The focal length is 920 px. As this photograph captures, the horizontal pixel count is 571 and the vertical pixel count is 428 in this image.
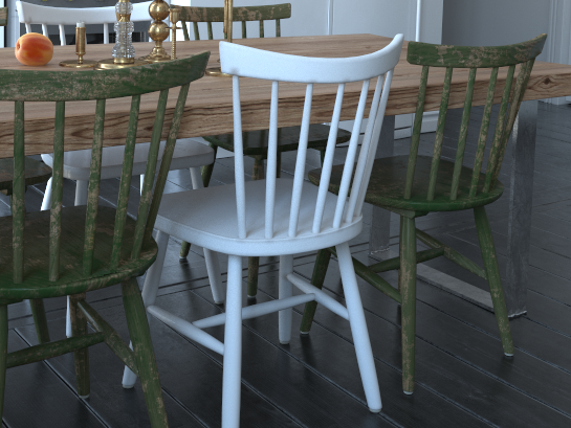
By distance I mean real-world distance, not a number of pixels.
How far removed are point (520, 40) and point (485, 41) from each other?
33 centimetres

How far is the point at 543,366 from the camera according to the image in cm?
239

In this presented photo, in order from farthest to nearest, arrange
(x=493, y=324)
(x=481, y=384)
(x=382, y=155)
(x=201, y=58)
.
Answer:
(x=382, y=155), (x=493, y=324), (x=481, y=384), (x=201, y=58)

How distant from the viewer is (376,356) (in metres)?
2.43

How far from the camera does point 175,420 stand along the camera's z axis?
2112 mm

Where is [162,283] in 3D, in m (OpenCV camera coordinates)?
(-0.36, 0.20, 2.87)

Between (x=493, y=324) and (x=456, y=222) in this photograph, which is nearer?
(x=493, y=324)

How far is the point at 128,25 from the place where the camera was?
217cm

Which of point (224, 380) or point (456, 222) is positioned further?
point (456, 222)

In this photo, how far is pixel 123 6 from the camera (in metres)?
2.15

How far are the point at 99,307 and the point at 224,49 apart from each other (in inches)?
47.4

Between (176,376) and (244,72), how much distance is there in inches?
34.9

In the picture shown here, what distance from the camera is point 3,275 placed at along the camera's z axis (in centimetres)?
166

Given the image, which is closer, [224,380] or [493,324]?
[224,380]

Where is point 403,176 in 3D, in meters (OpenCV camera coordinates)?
(0.30, -0.10, 2.39)

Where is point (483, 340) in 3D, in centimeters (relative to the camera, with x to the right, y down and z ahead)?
(53, 33, 253)

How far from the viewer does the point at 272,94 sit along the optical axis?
1745 mm

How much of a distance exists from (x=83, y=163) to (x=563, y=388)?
4.31ft

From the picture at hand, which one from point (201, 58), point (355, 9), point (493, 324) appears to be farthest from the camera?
point (355, 9)

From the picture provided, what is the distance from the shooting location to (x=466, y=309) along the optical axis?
273cm

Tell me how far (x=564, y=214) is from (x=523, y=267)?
3.65ft

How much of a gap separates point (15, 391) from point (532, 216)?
215cm

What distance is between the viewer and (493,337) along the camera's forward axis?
2551mm
